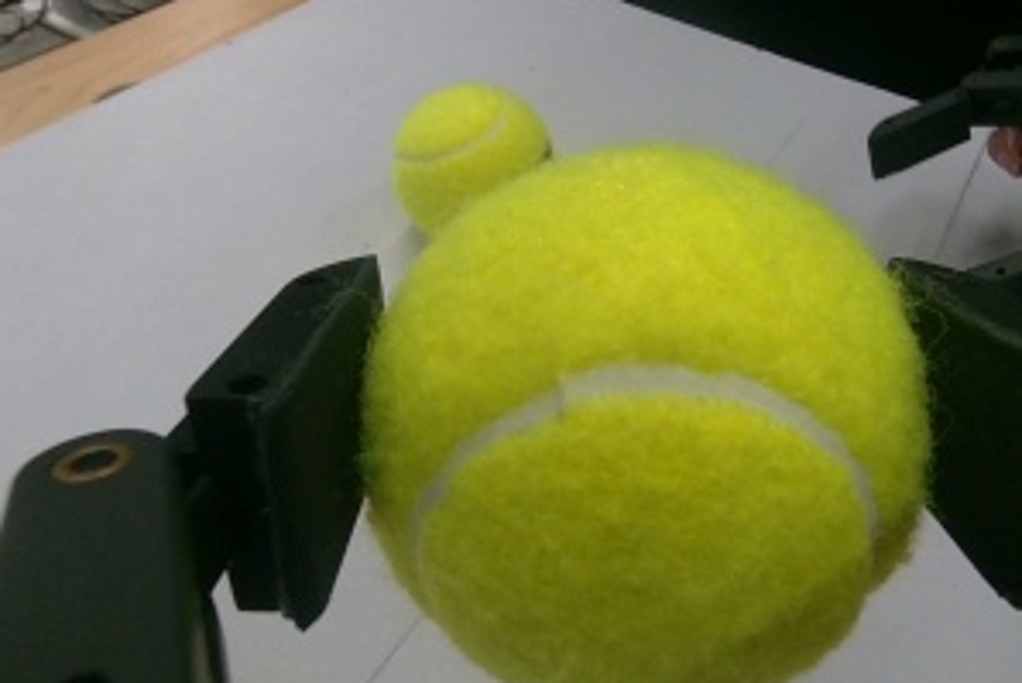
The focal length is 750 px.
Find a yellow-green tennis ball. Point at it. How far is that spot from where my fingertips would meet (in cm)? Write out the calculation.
Where the fingertips would meet: at (615, 341), depth ≈ 10.8 cm
Yellow-green tennis ball: at (646, 389), depth ≈ 7.2 cm
Forward = object depth − fingertip depth = 7.2 − 10.8 = -3.6 cm
Right of the fingertips ≈ 0.2 cm
Down from the fingertips ≈ 0.6 cm
Total distance = √(forward² + right² + down²) = √((-3.6)² + 0.2² + 0.6²) = 3.7 cm
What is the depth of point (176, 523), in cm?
6.5
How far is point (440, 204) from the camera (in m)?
0.28
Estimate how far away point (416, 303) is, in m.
0.09
